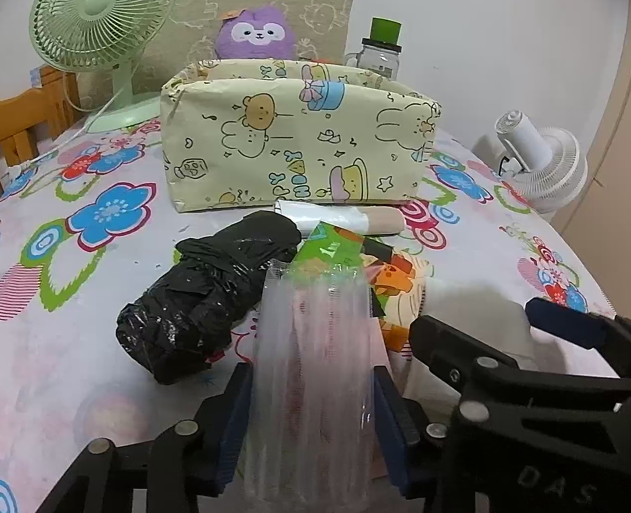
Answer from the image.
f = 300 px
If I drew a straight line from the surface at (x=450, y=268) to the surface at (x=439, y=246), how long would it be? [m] Around 0.024 meters.
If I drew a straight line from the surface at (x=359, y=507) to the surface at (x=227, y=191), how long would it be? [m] Around 0.202 meters.
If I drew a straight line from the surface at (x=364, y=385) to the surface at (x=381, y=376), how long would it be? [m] Around 0.008 meters.
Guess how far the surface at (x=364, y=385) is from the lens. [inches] Around 4.1 inches.
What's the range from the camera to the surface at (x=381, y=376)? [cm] Around 10.1 centimeters.
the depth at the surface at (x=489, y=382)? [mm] Around 68 millimeters.
